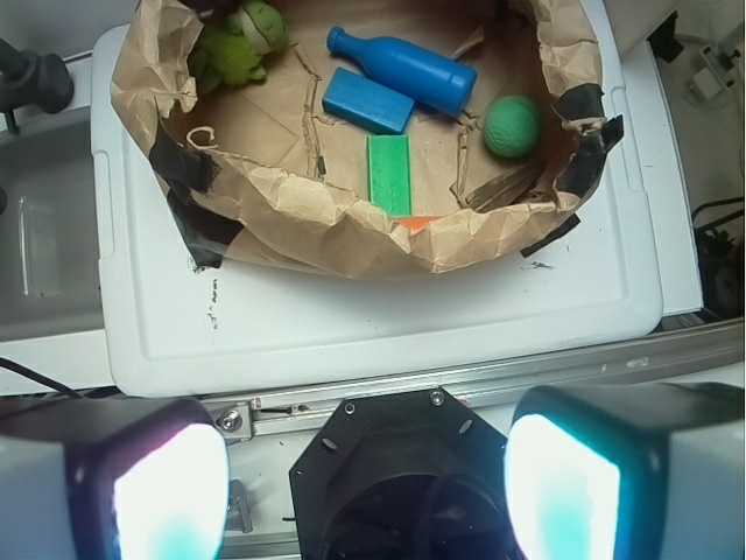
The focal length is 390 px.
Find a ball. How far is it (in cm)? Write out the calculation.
Location: (512, 125)
Edges: (510, 95), (510, 159)
Apparent size = 159 - 95 = 64 px
Actual size ≈ 4.3 cm
Distance from the camera = focal length · actual size / apparent size = 390 · 4.3 / 64 = 26.2 cm
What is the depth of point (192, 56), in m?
0.26
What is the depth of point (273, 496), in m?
0.27
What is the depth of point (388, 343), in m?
0.27
